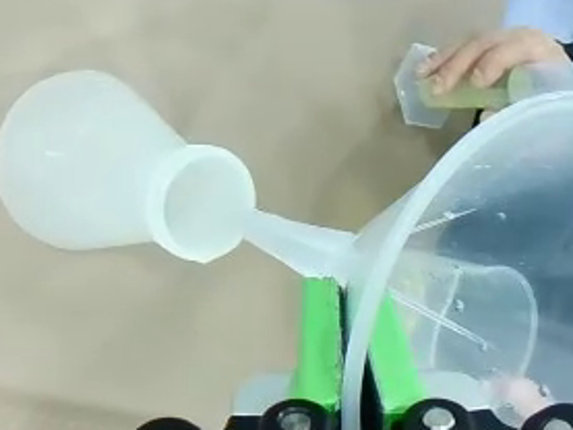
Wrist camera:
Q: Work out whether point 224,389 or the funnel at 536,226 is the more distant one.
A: The farther one is point 224,389.
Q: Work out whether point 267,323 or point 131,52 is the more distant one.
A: The farther one is point 267,323.
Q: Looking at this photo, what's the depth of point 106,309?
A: About 466 mm.
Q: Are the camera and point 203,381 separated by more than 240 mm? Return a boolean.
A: True
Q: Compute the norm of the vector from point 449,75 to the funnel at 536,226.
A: Around 304 mm, point to point.
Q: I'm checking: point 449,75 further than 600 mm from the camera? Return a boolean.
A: False
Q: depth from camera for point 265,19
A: Somewhere near 497 mm.
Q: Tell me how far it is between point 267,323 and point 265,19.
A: About 216 mm, straight-line.
